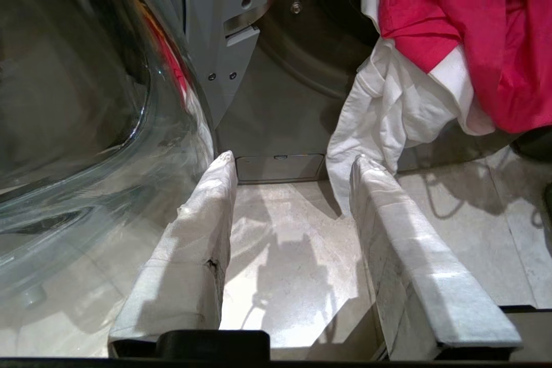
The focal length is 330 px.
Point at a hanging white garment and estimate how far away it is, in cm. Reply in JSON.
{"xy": [385, 112], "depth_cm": 32.4}
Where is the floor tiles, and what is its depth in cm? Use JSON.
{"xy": [288, 255], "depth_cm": 69.4}
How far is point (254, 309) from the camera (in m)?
0.654
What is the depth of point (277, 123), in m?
0.454
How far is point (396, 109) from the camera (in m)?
0.318
